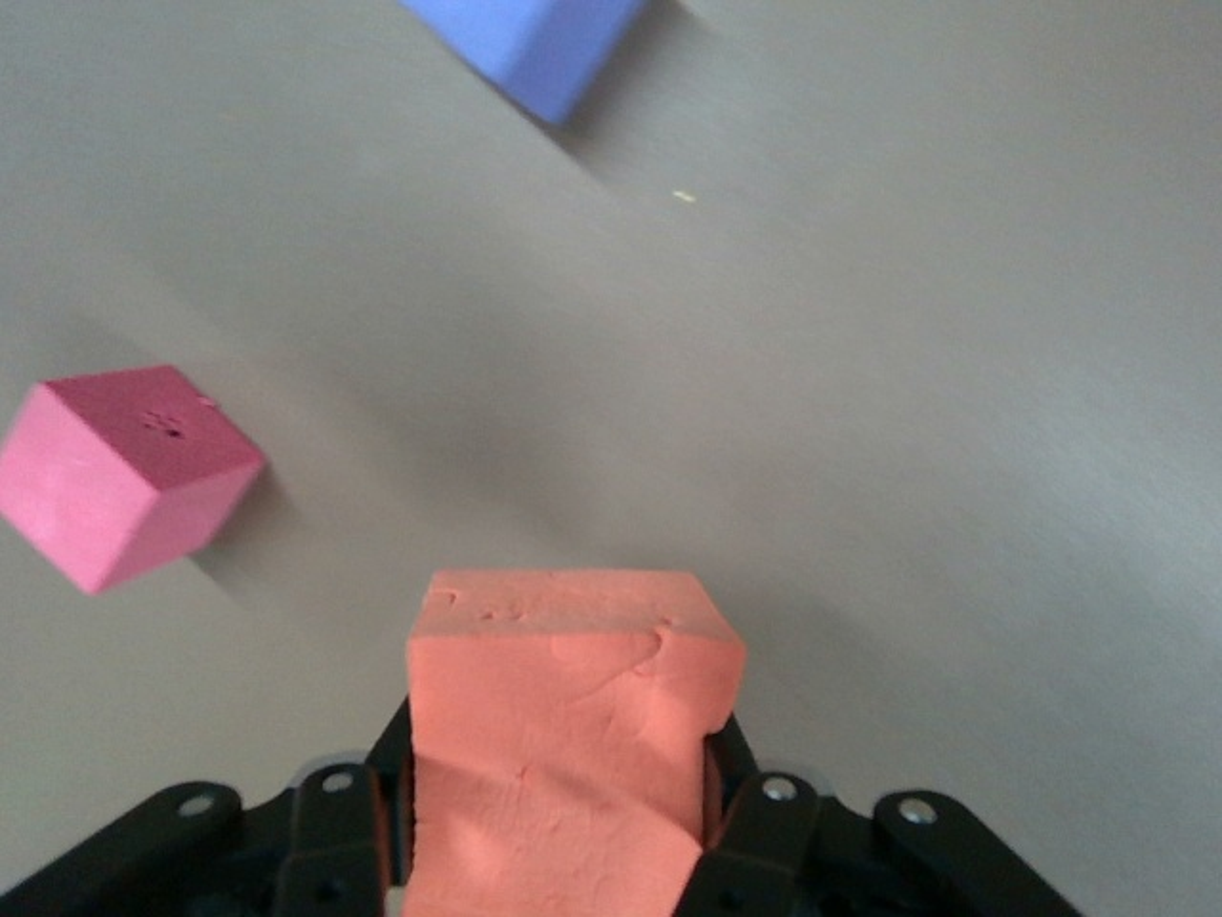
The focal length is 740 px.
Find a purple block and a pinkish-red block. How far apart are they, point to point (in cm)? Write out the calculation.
Purple block: pixel (526, 42), depth ≈ 20.4 cm
Pinkish-red block: pixel (126, 476), depth ≈ 26.6 cm
Offset across the image ≈ 19.5 cm
Depth offset = 26.6 - 20.4 = 6.2 cm
Straight-line distance = √(offset across the image² + depth offset²) = √(19.5² + 6.2²) = 20.5 cm
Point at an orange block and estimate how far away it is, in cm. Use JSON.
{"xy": [569, 736], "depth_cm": 13.1}
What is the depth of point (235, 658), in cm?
34.8
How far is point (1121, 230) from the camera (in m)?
0.230
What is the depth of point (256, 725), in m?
0.355
